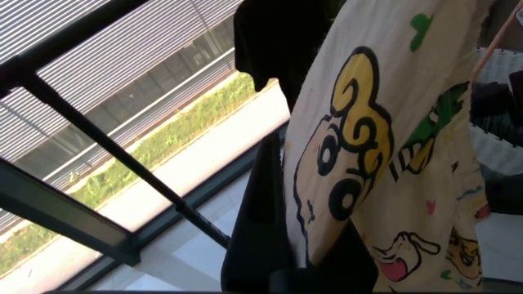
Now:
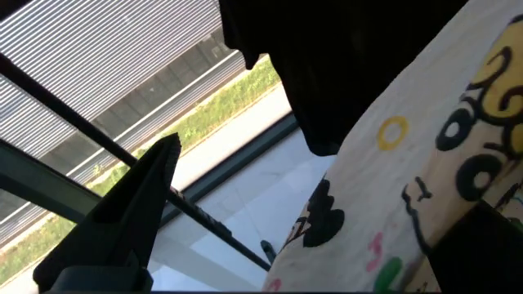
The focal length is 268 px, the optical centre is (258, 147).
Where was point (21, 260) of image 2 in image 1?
out of view
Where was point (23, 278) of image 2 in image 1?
out of view
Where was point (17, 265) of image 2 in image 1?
out of view
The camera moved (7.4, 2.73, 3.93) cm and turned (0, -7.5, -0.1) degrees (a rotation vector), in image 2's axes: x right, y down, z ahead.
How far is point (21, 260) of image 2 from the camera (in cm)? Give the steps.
Match in image 1: out of view, so can't triangulate
Depth ≈ 123.5 cm
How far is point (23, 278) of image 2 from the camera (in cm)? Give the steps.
Match in image 1: out of view, so can't triangulate
Depth ≈ 127.6 cm
